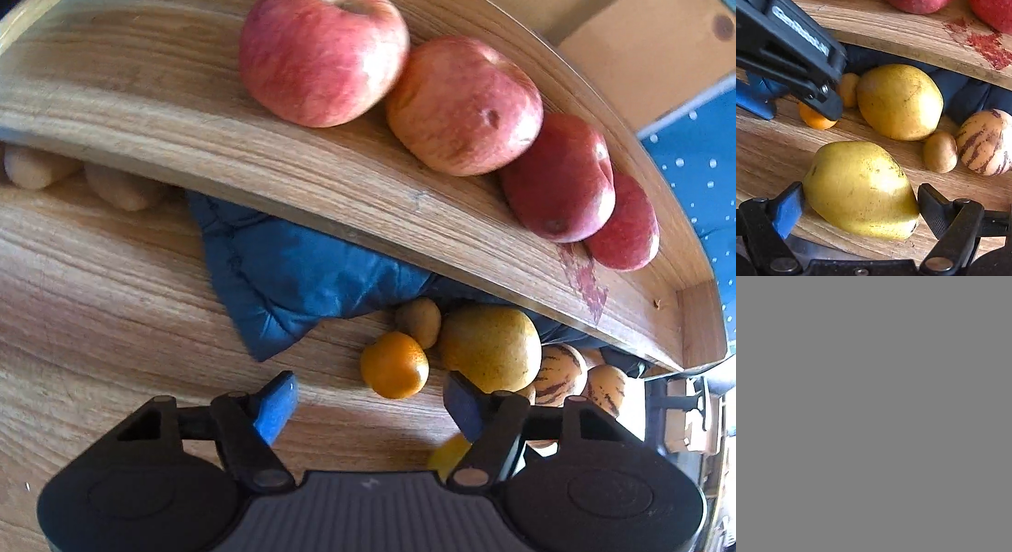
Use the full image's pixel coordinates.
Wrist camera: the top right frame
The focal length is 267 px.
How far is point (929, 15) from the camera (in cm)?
20.0
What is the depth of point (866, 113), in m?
0.200
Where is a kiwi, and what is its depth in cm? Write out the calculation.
Location: (940, 151)
Opposite edges: (937, 131), (941, 173)
Span in the image = sqrt((941 - 937)^2 + (173 - 131)^2) = 42 px
True span: about 3.0 cm
Depth = focal length * true span / span in the image = 267 * 3.0 / 42 = 19.1 cm
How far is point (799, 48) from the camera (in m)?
0.108
